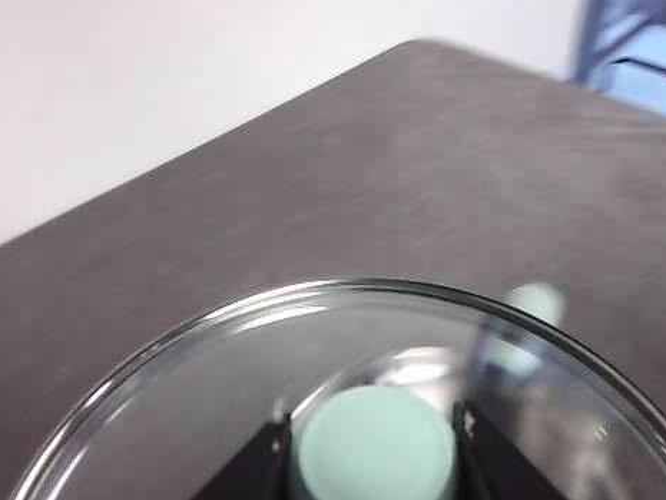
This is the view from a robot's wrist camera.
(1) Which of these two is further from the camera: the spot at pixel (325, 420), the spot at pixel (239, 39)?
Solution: Looks like the spot at pixel (239, 39).
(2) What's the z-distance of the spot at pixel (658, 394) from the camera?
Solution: 464 millimeters from the camera.
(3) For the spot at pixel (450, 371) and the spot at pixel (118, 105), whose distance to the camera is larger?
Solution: My answer is the spot at pixel (118, 105).
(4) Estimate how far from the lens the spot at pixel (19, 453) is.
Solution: Approximately 434 millimeters.
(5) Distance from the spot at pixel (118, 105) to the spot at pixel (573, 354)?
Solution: 545 millimeters or so.
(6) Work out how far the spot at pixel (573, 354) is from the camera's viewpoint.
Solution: 174 millimeters, roughly.
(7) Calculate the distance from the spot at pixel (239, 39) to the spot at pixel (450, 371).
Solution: I'd say 592 millimeters.
